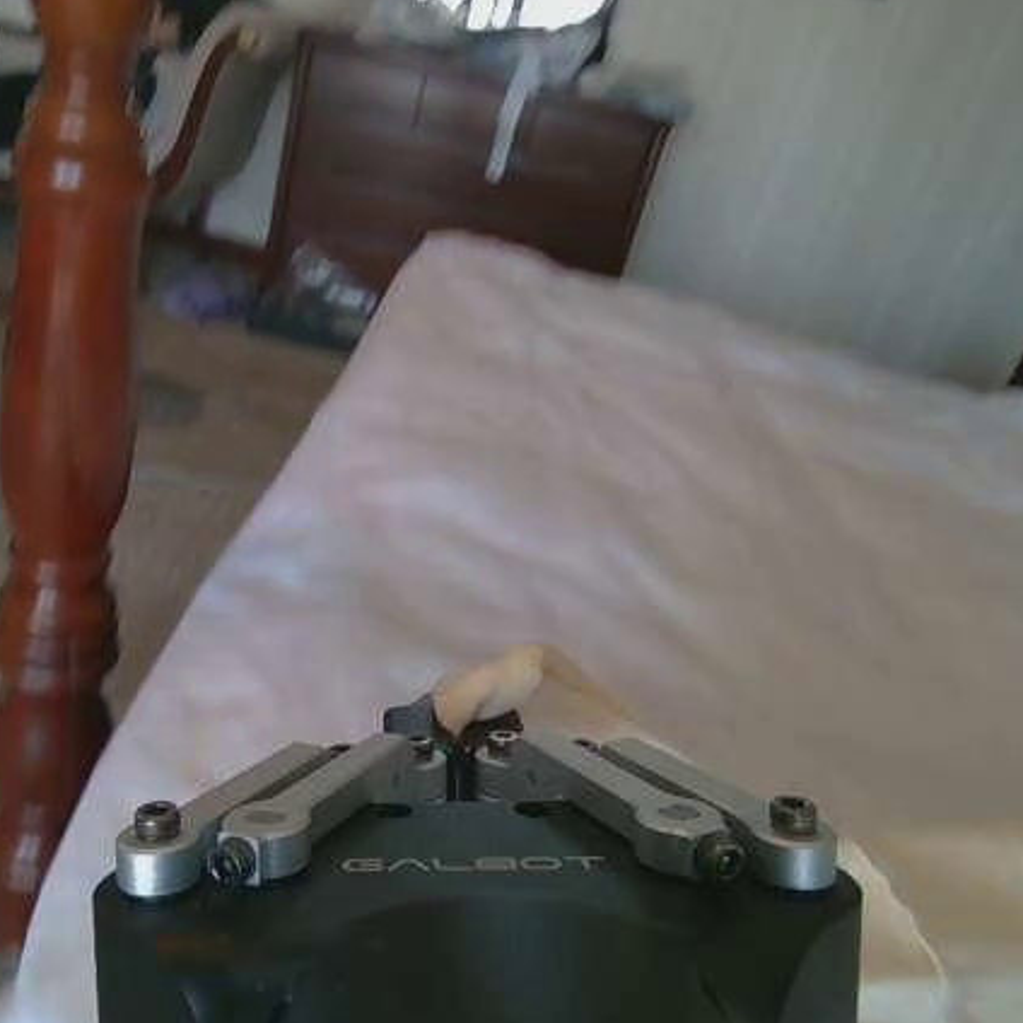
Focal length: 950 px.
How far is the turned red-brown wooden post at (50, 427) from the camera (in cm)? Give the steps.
Physical span ≈ 8.9 cm
Opposite edges: (0, 425), (133, 432)
Span in the image = sqrt((133 - 0)^2 + (432 - 425)^2) = 133 px
Depth = focal length * physical span / span in the image = 950 * 8.9 / 133 = 63.6 cm
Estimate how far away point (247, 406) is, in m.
2.425
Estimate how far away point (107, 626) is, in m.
0.759
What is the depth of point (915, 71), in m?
3.107
